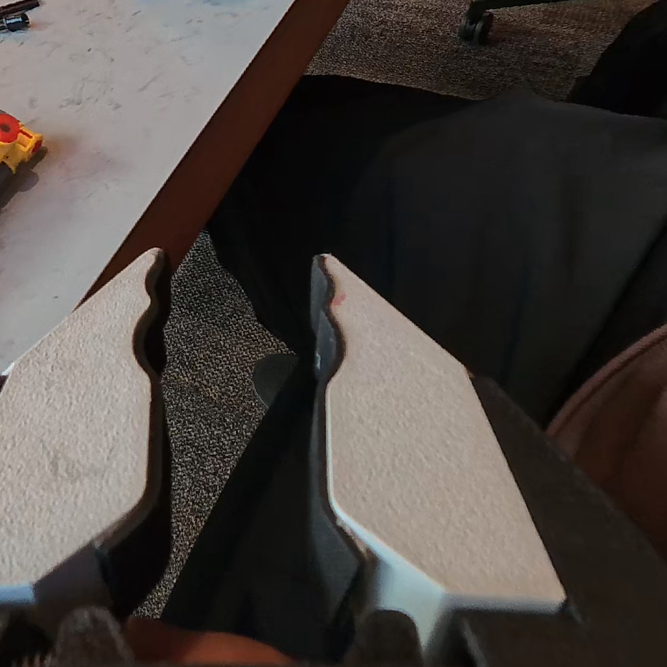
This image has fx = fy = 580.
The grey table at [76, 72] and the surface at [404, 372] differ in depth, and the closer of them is the surface at [404, 372].
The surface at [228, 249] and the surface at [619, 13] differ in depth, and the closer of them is the surface at [228, 249].
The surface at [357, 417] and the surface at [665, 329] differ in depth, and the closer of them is the surface at [357, 417].
